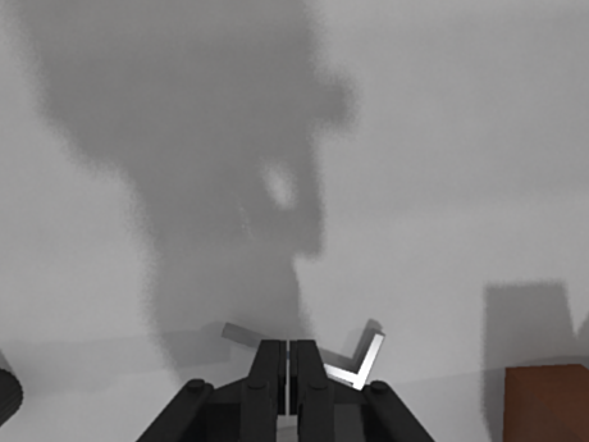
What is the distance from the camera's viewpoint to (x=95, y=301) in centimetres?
15.5

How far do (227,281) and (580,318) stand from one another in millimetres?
135

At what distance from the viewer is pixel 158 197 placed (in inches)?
5.89

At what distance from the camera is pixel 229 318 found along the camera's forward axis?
6.15 inches

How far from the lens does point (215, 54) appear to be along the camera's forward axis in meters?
0.143

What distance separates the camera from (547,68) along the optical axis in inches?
5.74

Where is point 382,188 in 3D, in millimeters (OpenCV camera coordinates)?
(31, -11, 151)

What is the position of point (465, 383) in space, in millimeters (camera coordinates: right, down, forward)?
(67, 64, 162)

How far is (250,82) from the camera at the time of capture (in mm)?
145

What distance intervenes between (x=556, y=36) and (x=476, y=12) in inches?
1.14

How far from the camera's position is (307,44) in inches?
5.64

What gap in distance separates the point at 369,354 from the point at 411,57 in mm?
107

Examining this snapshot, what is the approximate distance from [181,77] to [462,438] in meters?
0.174

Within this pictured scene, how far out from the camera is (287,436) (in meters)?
0.157
